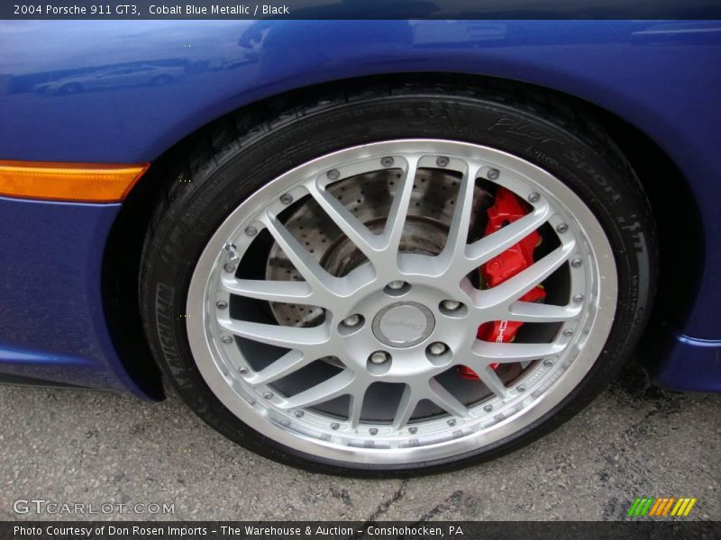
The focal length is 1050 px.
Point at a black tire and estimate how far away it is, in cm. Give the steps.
Position in the image: (386, 121)
Endpoints: (144, 250), (642, 193)
Apparent size = sqrt((642 - 144)^2 + (250 - 193)^2) = 501 px
Real size ≈ 58.1 cm
Distance = focal length * real size / apparent size = 1050 * 58.1 / 501 = 121.8 cm
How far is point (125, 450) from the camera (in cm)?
152.3
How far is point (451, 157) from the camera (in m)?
1.226
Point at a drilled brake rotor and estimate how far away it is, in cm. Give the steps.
Position in the image: (374, 218)
Endpoints: (266, 275), (477, 187)
Apparent size = sqrt((477 - 266)^2 + (275 - 187)^2) = 229 px
Real size ≈ 30.0 cm
Distance = focal length * real size / apparent size = 1050 * 30.0 / 229 = 137.6 cm
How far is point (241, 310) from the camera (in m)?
1.414
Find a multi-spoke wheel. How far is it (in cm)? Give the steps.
Position in the image: (396, 283)
Endpoints: (147, 312), (648, 255)
Apparent size = sqrt((648 - 147)^2 + (312 - 255)^2) = 504 px
Real size ≈ 64.6 cm
Distance = focal length * real size / apparent size = 1050 * 64.6 / 504 = 134.6 cm
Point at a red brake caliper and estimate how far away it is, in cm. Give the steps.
Position in the image: (505, 268)
Endpoints: (492, 367), (514, 194)
Apparent size = sqrt((514 - 492)^2 + (367 - 194)^2) = 174 px
Real size ≈ 22.7 cm
Distance = focal length * real size / apparent size = 1050 * 22.7 / 174 = 137.0 cm
